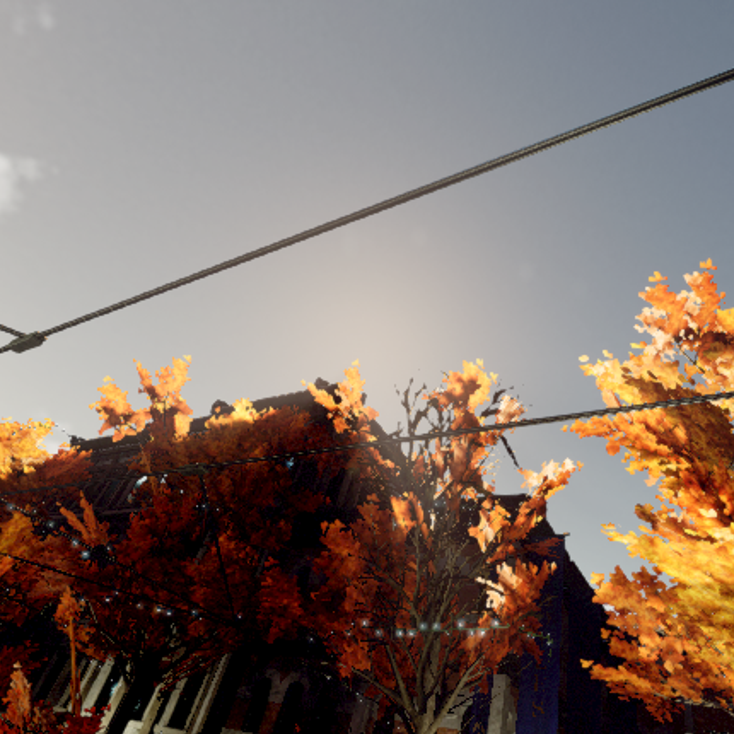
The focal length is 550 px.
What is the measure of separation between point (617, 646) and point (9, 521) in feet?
50.6

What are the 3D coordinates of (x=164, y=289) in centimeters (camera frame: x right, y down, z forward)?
(-89, -34, 260)

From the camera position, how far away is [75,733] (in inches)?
325

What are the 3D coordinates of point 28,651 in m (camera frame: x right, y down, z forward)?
(-9.60, 8.21, 16.60)

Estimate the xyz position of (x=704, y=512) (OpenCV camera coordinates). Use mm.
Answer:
(3079, 1337, 4623)

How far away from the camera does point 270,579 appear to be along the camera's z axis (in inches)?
288

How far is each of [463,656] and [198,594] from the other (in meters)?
5.06

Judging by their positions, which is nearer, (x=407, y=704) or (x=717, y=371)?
(x=717, y=371)

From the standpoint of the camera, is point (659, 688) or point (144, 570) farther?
point (144, 570)

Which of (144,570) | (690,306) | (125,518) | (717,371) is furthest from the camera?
(125,518)

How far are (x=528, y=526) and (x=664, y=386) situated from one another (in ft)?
13.9

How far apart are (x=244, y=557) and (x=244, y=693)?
5634mm

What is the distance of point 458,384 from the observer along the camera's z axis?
9.25 metres

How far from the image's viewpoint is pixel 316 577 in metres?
14.5

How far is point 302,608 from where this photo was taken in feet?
25.9

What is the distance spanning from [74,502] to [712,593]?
25805mm

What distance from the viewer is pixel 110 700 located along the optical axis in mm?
15250

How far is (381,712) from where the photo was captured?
28.5 feet

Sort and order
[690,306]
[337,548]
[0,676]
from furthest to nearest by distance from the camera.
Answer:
[0,676] > [337,548] > [690,306]

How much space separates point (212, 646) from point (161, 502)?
2.73m

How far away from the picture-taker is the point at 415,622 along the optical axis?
771 centimetres

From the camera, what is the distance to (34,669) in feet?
59.5
